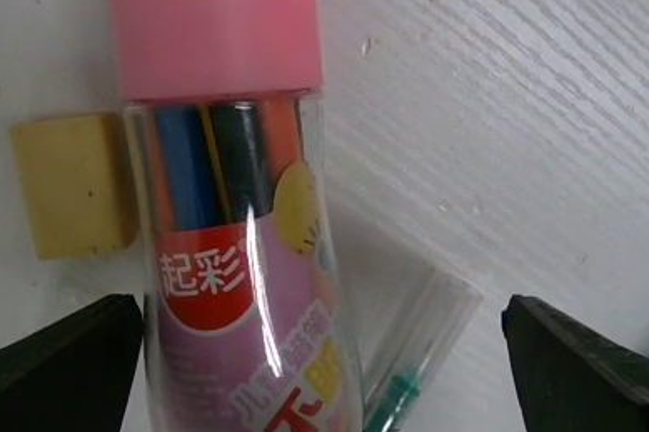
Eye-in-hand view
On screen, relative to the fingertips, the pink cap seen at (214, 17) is higher.
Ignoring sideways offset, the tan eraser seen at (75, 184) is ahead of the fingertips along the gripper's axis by 0.021 meters.
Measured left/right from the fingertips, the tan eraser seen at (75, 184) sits 0.056 meters to the left.
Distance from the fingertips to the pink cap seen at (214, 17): 0.067 meters.
